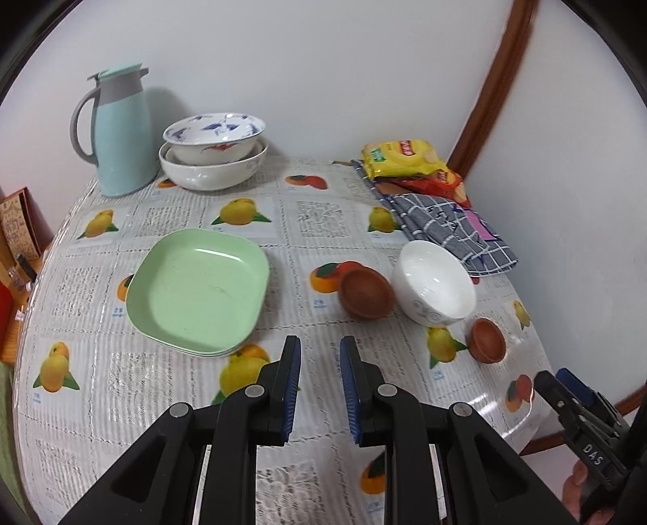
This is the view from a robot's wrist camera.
distance from the spot at column 427, row 309 to the green plates located at column 198, row 289 is roughly 10 inches
Seen from the camera, the green plates located at column 198, row 289 lies at a depth of 10 inches.
Seen from the camera, the spot at column 371, row 191 lies further off than the spot at column 133, row 440 by about 14 inches.
